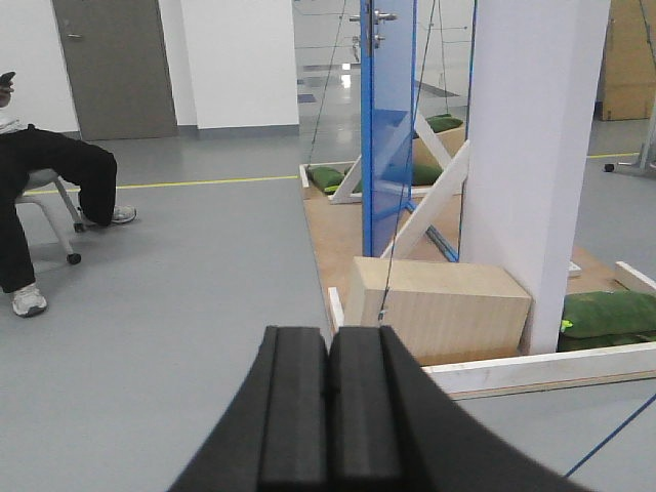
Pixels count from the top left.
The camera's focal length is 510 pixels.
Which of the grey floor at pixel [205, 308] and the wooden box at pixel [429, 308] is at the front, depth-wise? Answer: wooden box
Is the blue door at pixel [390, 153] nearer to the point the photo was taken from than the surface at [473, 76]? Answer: No.
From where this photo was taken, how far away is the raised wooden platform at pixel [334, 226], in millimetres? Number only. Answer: 2704
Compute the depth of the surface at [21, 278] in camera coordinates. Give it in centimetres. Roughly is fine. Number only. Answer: 201
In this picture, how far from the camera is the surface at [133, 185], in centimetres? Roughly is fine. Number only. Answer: 364
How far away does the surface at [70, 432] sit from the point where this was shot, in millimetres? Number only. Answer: 1400
